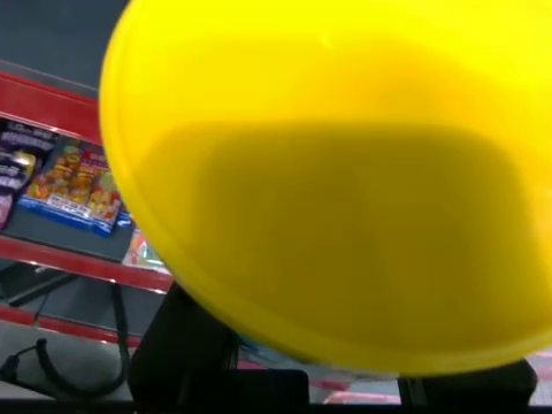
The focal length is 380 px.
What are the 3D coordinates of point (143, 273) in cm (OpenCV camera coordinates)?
(-24.4, 12.2, 69.6)

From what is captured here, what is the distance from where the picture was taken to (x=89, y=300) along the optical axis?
101.8 centimetres

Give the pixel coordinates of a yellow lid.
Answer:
[370, 173]

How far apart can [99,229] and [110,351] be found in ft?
1.762

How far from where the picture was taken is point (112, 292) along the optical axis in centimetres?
103.5

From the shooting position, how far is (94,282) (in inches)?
40.97

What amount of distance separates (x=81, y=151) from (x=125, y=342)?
53.6 centimetres

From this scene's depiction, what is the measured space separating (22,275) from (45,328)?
0.153 m

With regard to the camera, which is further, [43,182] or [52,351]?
[52,351]

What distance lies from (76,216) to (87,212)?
0.020 metres

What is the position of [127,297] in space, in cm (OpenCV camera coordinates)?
(-41.1, 25.0, 104.3)

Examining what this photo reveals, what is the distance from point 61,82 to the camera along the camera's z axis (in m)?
0.334

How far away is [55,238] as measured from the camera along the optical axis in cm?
67.7

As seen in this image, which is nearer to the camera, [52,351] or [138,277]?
[138,277]

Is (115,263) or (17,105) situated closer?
(17,105)

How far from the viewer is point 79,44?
0.362 metres

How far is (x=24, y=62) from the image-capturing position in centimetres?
33.5

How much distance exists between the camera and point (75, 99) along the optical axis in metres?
0.329
